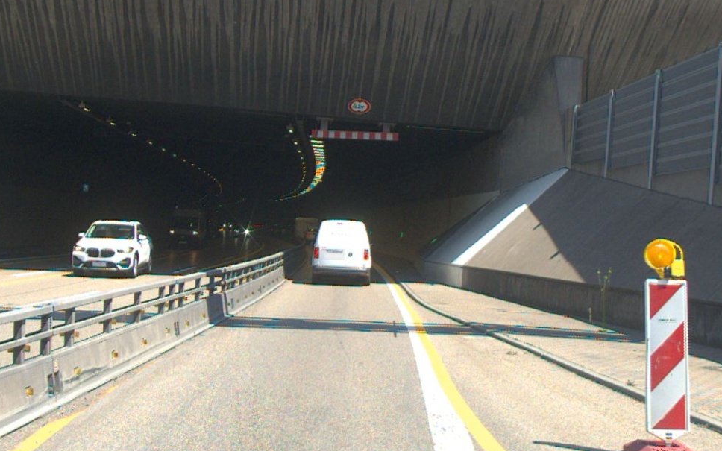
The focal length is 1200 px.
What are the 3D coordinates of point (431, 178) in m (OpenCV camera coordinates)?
(3.43, -2.20, 59.41)

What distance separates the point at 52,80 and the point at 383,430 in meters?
32.0

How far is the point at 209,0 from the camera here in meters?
36.4

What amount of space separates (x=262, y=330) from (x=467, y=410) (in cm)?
860

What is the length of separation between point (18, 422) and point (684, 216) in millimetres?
18421

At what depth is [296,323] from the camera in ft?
70.0

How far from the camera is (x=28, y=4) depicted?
3665 centimetres

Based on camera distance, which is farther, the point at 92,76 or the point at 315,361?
the point at 92,76

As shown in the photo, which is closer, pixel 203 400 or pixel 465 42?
pixel 203 400

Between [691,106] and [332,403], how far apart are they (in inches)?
675

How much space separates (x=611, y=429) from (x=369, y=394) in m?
2.55

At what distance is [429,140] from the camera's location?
45.3m

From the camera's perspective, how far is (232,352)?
15.7 metres

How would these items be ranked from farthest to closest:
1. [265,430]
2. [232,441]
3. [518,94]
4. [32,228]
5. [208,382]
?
[32,228] → [518,94] → [208,382] → [265,430] → [232,441]

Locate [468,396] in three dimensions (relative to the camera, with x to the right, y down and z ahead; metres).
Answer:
(1.09, 1.65, 12.34)

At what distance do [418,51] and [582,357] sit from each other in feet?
73.7

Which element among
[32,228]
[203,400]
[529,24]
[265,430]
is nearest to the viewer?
[265,430]

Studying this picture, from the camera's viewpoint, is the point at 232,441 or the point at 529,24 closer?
the point at 232,441

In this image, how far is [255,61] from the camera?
3854cm

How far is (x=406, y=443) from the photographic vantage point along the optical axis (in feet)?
30.1

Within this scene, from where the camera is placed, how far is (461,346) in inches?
704

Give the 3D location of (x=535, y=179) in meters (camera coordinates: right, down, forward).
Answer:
(5.54, -1.39, 38.76)

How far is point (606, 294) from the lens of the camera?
21.6 meters
